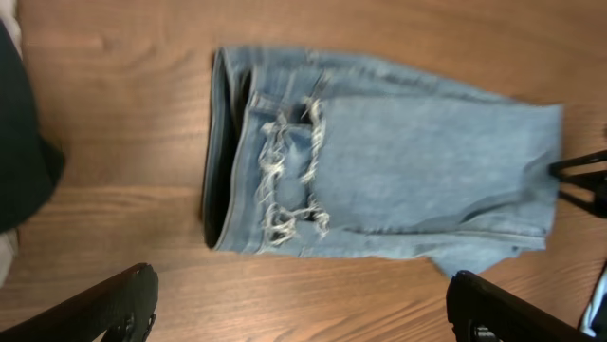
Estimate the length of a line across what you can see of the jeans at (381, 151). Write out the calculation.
True size: about 22.7 cm
Endpoints: (370, 255), (392, 63)
Size in the image = sqrt((392 - 370)^2 + (255 - 63)^2) = 193 px
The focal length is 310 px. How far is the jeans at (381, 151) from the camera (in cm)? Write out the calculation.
Distance from the camera = focal length * true size / size in the image = 310 * 22.7 / 193 = 36.5 cm
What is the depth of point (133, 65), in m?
0.261
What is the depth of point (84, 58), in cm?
24.7
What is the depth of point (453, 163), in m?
0.411
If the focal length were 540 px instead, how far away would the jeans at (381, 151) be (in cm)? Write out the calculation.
Distance from the camera = focal length * true size / size in the image = 540 * 22.7 / 193 = 63.5 cm
